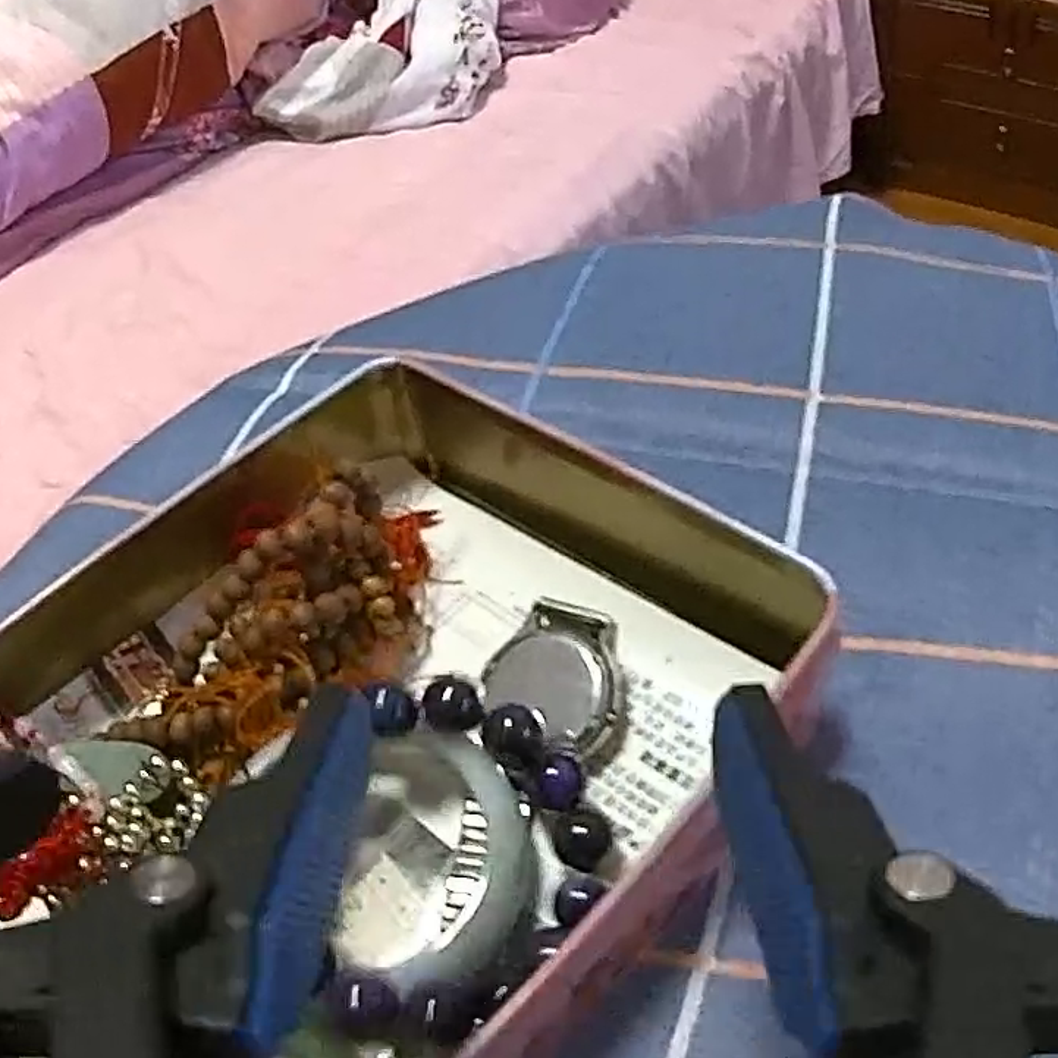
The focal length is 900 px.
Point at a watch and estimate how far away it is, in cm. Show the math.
Position in the image: (558, 665)
Endpoints: (510, 637), (624, 710)
Size in pixels = sqrt((624 - 510)**2 + (710 - 637)**2) = 135 px
Actual size ~ 3.2 cm
Distance = focal length * actual size / size in pixels = 900 * 3.2 / 135 = 21.3 cm
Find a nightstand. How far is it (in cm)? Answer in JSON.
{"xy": [1014, 96], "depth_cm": 134.0}
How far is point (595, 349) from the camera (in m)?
0.311
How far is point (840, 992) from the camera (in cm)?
6.3
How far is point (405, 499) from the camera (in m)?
0.273
